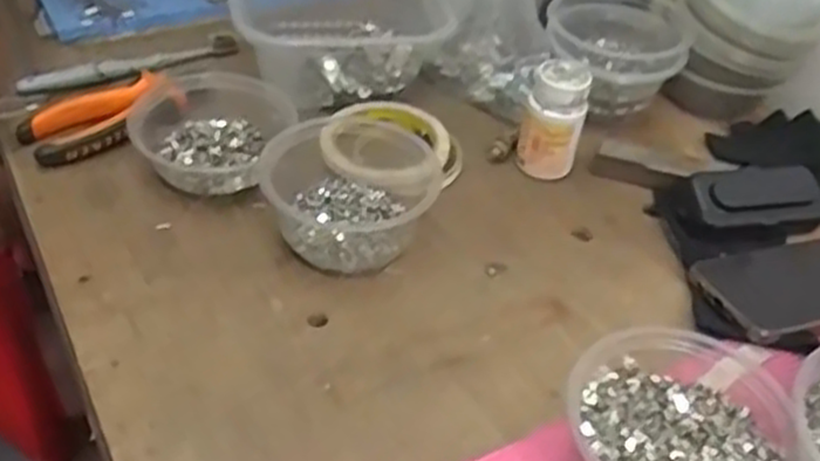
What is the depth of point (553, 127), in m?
0.63
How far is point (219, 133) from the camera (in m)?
0.61
